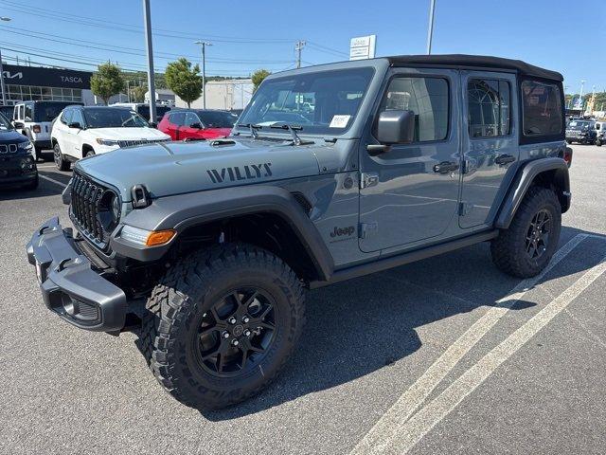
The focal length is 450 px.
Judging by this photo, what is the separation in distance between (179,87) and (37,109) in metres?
33.7

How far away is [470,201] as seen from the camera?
3.67 meters

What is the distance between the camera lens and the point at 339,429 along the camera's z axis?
7.65ft

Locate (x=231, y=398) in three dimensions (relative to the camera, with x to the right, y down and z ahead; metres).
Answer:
(-0.39, 0.94, 2.46)

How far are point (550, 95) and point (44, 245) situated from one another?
15.3ft

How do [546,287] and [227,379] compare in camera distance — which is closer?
[227,379]

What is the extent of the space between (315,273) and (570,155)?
11.4 ft

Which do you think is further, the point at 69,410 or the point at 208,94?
the point at 208,94

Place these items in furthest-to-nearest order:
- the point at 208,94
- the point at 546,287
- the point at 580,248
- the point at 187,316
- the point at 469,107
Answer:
the point at 208,94, the point at 580,248, the point at 546,287, the point at 469,107, the point at 187,316

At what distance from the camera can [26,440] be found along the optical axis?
221 cm

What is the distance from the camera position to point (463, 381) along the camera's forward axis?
2.75 metres

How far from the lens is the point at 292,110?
3383 mm

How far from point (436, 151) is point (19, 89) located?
180 feet

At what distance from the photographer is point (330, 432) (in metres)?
2.31

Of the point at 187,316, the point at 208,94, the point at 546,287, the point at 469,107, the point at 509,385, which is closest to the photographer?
the point at 187,316

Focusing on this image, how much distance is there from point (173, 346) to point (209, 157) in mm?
1043

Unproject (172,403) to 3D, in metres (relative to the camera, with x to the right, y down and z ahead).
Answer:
(-0.74, 0.99, 2.54)

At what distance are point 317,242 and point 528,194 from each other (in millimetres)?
2651

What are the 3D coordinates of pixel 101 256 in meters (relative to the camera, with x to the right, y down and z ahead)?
(-1.17, 0.17, 2.59)

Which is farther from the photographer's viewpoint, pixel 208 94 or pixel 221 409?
pixel 208 94

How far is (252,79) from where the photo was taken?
1900 inches

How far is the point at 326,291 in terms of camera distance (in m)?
4.08

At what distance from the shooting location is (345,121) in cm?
292
